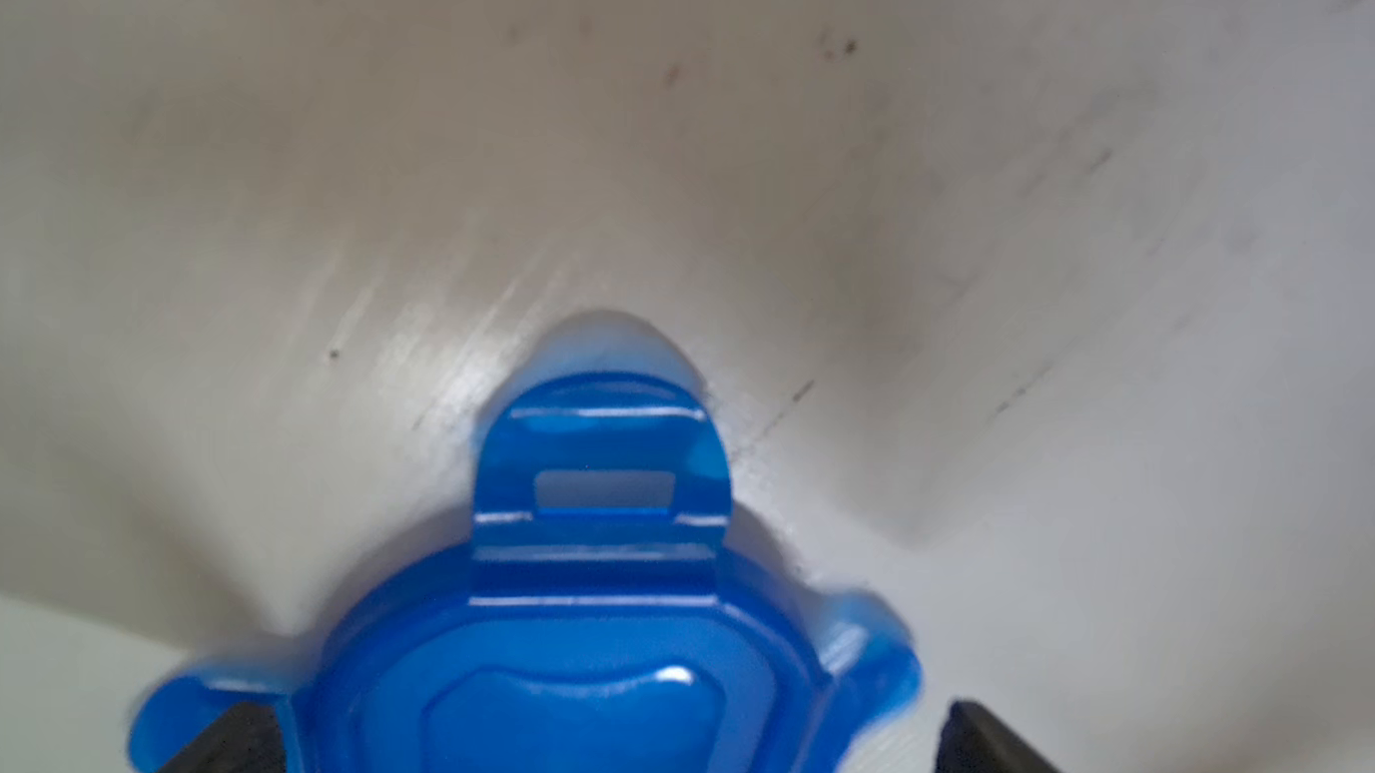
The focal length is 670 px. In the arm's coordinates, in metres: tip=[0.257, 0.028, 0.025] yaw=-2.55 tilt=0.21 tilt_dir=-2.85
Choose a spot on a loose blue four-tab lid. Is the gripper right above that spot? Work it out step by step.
Loose blue four-tab lid: at (565, 746)
Where the gripper would land: (600, 692)
Offset right in the picture ≈ -0.006 m
Offset up in the picture ≈ -0.012 m
Picture right, in the arm's axes = (cos(yaw), sin(yaw)) = (cos(-2.55), sin(-2.55)) = (-0.830, -0.558)
Picture up, in the arm's axes = (-sin(yaw), cos(yaw)) = (0.558, -0.830)
Move = offset right × picture right + offset up × picture up = -0.006 × (-0.830, -0.558) + (-0.012) × (0.558, -0.830) = (-0.002, 0.013) m
New position = tip + move = (0.257, 0.028) + (-0.002, 0.013) = (0.255, 0.041) m
Distance to move = √((-0.002)² + 0.013²) = 0.013 m
Lined up (within 0.02 m)? 0.013 < 0.02, so yes
